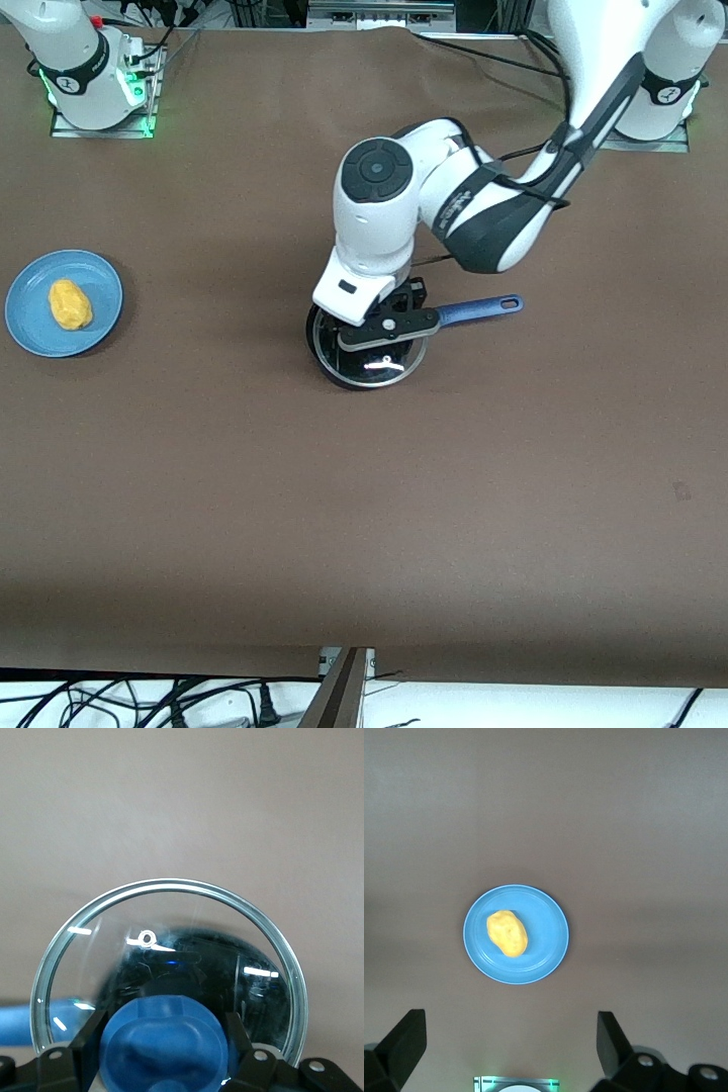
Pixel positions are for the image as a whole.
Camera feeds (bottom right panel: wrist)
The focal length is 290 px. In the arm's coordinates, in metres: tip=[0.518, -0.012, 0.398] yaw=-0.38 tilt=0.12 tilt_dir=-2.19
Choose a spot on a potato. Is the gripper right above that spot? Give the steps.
Potato: pixel (507, 934)
Spot straight below the gripper: (531, 895)
Gap right in the picture ≈ -0.041 m
Gap up in the picture ≈ -0.060 m
Picture right, in the arm's axes = (cos(yaw), sin(yaw)) = (cos(-0.38), sin(-0.38)) = (0.929, -0.371)
Picture up, in the arm's axes = (-sin(yaw), cos(yaw)) = (0.371, 0.929)
Move = gap right × picture right + gap up × picture up = -0.041 × (0.929, -0.371) + (-0.060) × (0.371, 0.929) = (-0.060, -0.041) m
Target = tip + move = (0.518, -0.012) + (-0.060, -0.041) = (0.458, -0.053) m
Length of the move = √((-0.060)² + (-0.041)²) = 0.073 m
Lined up (within 0.02 m)? 0.073 ≥ 0.02, so no
